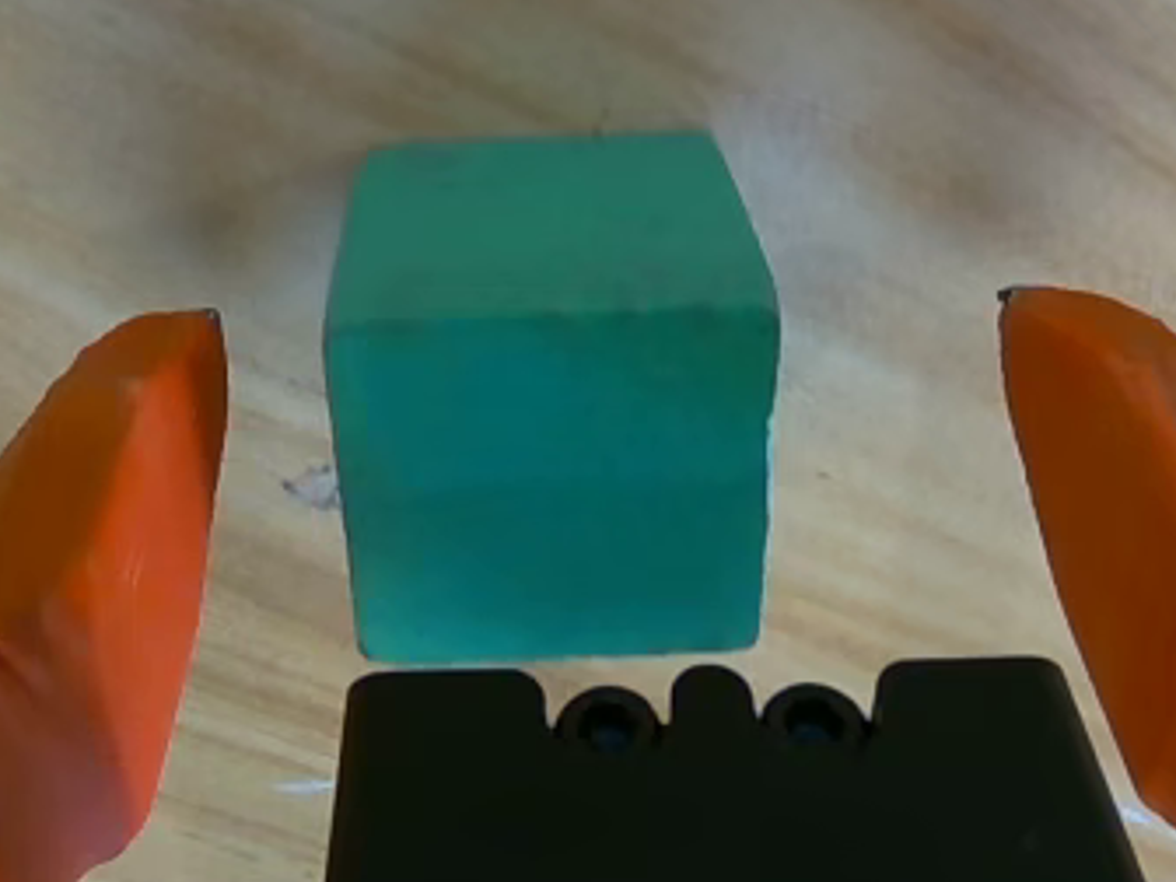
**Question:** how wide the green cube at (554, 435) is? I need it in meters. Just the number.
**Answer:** 0.040

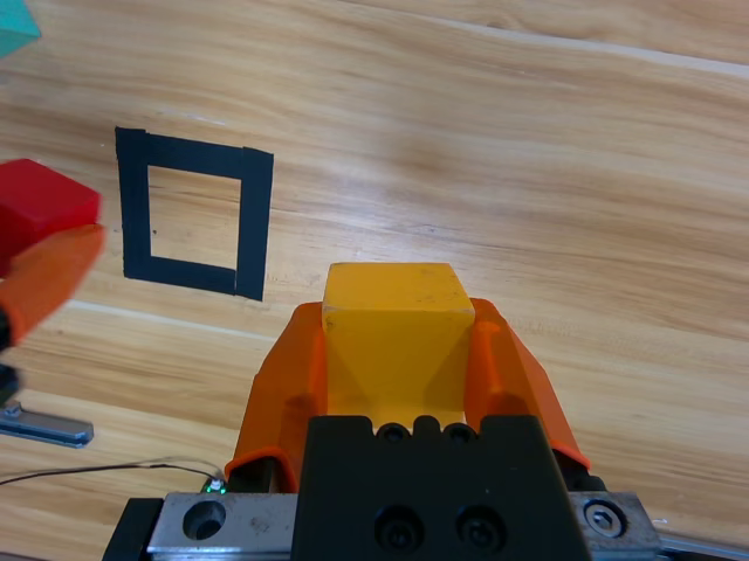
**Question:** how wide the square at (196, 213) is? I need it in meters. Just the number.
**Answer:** 0.102

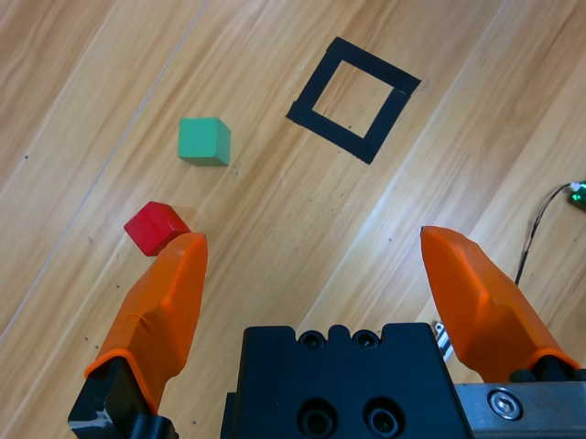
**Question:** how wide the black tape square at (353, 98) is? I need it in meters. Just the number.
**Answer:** 0.101

